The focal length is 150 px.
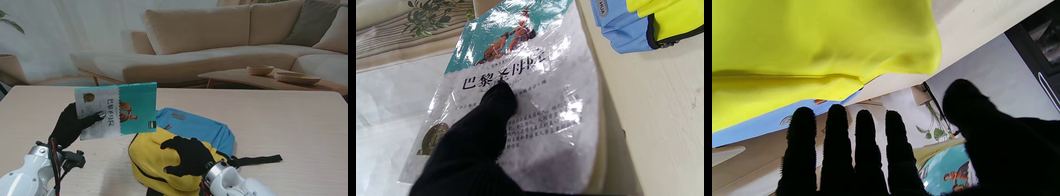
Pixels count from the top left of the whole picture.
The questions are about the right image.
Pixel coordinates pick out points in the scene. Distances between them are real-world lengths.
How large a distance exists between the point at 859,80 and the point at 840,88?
0.109 feet

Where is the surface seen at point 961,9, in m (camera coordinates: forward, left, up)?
(0.274, -0.151, 0.163)

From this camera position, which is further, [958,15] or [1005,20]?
[1005,20]

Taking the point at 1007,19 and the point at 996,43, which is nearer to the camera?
the point at 1007,19

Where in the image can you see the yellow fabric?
(820,46)

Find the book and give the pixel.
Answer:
[946,169]

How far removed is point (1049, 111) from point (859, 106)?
0.97 meters

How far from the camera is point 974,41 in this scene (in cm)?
54.8

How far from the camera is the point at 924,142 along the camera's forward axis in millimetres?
863

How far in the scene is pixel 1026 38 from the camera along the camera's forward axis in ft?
2.52

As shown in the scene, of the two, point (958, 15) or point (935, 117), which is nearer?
point (958, 15)

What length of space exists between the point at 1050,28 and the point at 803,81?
1.26 metres

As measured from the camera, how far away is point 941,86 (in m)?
1.05

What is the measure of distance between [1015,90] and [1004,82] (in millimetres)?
69

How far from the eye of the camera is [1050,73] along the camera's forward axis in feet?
2.38

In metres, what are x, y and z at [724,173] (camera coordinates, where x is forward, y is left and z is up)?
(0.393, 0.422, -0.208)

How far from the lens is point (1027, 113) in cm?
79.8

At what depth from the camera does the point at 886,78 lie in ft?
1.53

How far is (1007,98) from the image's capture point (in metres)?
0.84
